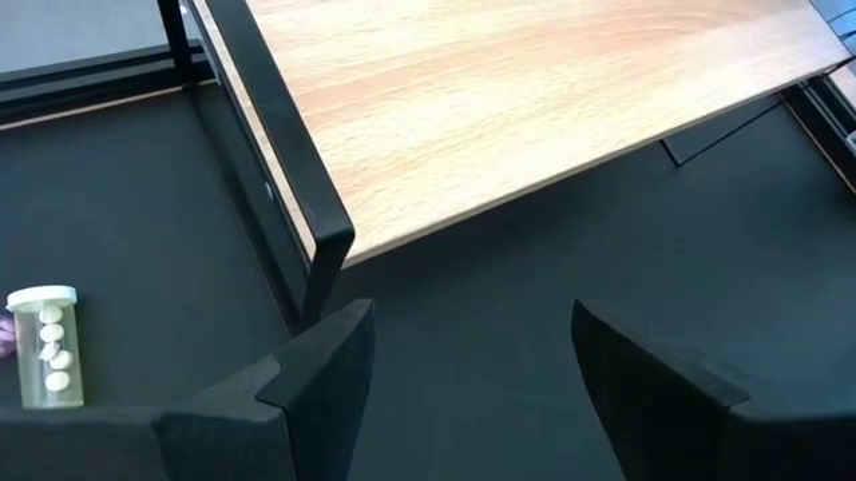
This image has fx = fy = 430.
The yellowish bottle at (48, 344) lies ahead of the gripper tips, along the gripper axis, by 90 millimetres.
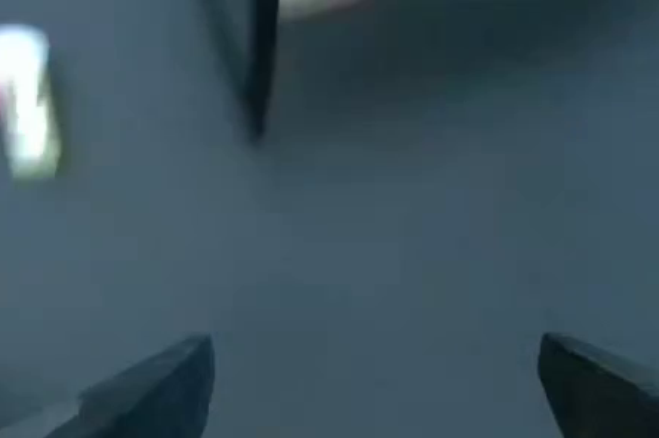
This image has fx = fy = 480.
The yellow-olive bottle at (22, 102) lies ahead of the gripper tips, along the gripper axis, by 179 millimetres.
